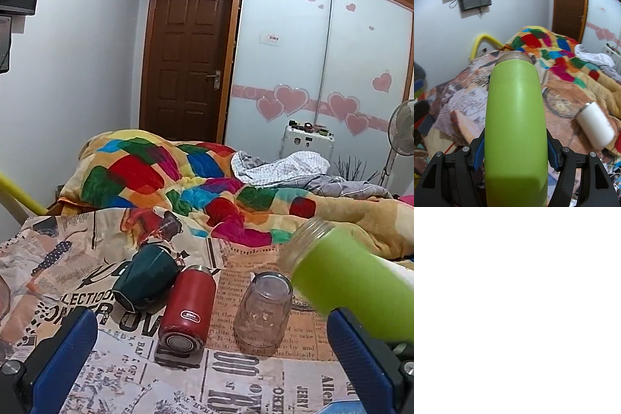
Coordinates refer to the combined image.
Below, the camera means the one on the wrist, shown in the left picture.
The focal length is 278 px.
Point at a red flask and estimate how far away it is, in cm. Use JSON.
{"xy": [189, 309], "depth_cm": 32.3}
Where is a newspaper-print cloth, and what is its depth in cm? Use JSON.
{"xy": [165, 391], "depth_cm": 28.2}
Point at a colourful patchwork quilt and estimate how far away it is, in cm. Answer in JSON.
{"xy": [193, 184], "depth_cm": 99.6}
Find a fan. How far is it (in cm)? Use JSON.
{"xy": [409, 130], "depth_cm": 141.6}
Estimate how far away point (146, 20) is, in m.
2.189
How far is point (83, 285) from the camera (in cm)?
46.4
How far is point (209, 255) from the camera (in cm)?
64.3
